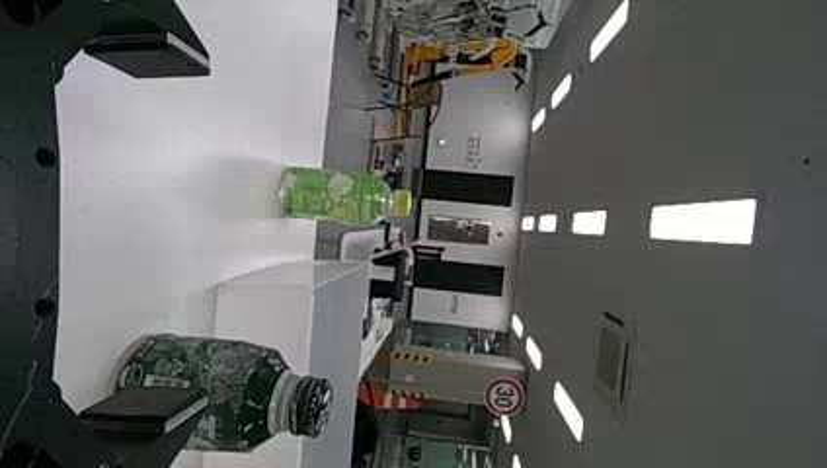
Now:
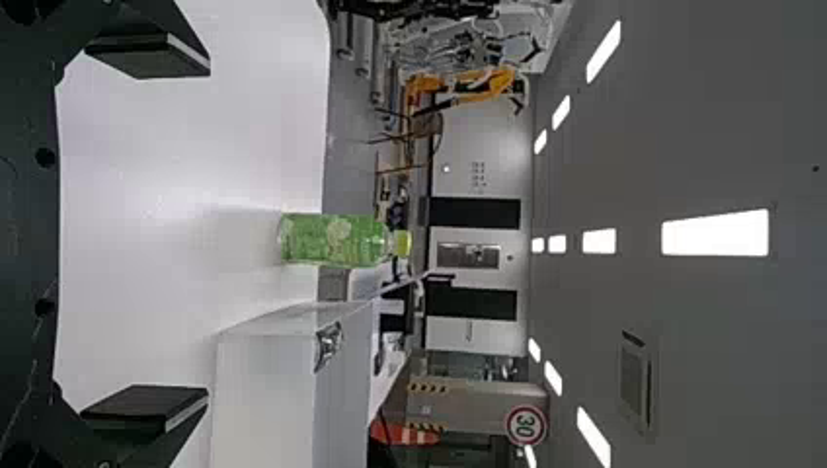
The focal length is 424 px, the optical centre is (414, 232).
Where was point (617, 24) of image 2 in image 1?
[625, 3]
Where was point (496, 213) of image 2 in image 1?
[488, 189]
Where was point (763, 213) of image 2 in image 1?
[751, 203]
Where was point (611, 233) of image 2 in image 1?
[601, 214]
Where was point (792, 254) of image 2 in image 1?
[775, 244]
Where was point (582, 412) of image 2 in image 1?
[559, 387]
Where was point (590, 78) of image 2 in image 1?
[592, 58]
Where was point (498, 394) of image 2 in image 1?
[479, 366]
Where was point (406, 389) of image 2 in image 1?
[390, 357]
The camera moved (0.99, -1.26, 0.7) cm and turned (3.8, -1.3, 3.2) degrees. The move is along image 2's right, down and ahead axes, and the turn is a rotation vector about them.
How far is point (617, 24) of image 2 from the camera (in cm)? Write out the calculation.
Same point in image 1: (625, 3)
Lens distortion: small
Without the rotation = (625, 3) rotated by (-3.8, 1.3, -3.2) degrees = (618, 25)
Parallax in x = 618 − 617 = 1 px, too small to triangulate
Estimated depth ≈ 480.4 cm
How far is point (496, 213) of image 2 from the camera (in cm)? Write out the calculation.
Same point in image 1: (488, 189)
Lens distortion: small
Without the rotation = (488, 189) rotated by (-3.8, 1.3, -3.2) degrees = (496, 213)
Parallax in x = 496 − 496 = 0 px, too small to triangulate
Estimated depth ≈ 776.7 cm
